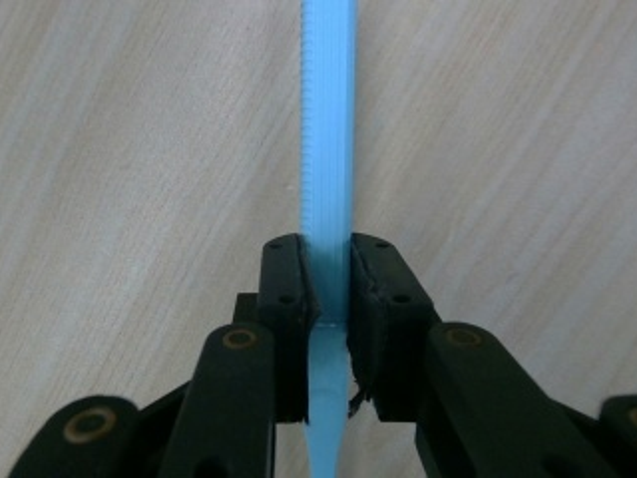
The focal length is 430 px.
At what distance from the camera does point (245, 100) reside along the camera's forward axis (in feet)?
0.401

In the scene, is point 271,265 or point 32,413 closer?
point 271,265

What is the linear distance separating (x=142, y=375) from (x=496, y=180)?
12.0 cm

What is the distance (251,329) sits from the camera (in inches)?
2.76

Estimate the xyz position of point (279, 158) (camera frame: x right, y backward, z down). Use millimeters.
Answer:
(-11, -124, -23)

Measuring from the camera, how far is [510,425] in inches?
2.07

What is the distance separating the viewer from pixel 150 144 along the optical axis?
0.403 feet

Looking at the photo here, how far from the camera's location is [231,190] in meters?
0.125

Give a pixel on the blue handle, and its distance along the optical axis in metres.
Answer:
[327,150], 0.087 metres

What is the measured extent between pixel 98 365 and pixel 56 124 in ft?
0.242

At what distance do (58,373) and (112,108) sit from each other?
83 mm

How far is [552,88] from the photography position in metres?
0.124

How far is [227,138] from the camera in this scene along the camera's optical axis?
0.404 ft

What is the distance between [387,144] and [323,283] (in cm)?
5.3

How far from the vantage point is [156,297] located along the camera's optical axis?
0.418 ft

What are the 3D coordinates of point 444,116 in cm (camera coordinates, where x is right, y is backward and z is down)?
(3.5, -12.4, -3.4)

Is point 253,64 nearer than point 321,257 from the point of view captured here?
No
